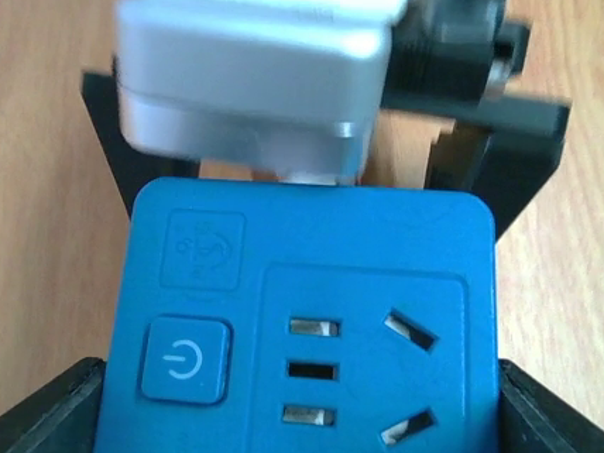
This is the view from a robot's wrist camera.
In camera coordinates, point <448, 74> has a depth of 8.5cm.
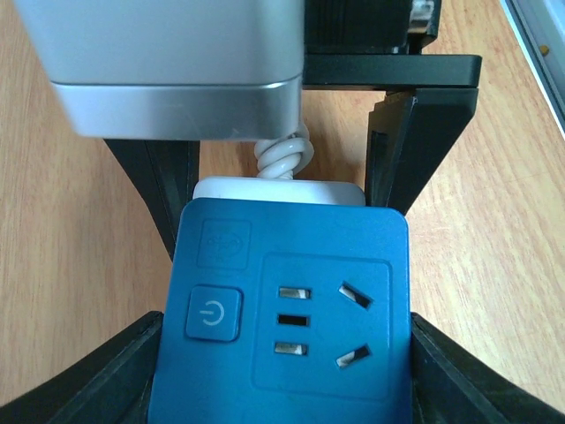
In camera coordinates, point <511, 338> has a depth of 16.0cm.
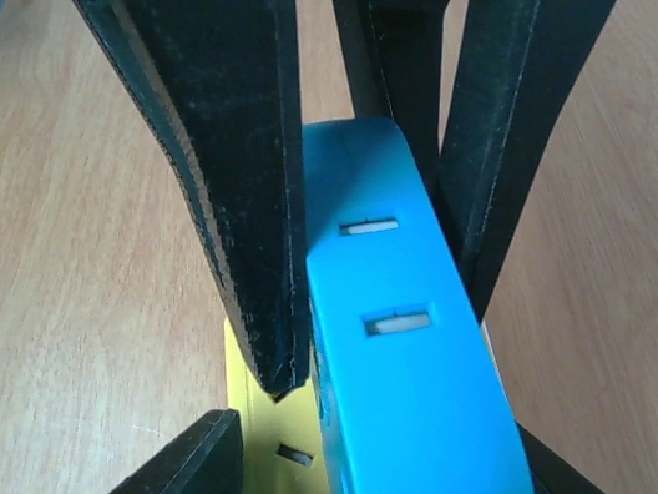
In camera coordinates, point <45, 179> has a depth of 25.5cm.
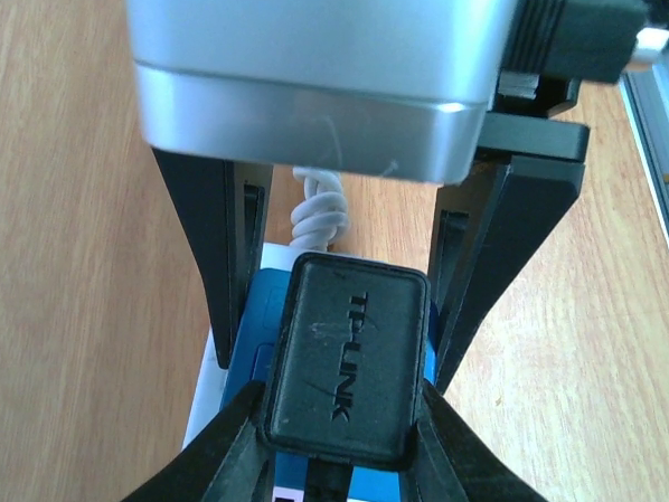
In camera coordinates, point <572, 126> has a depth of 10.1cm.
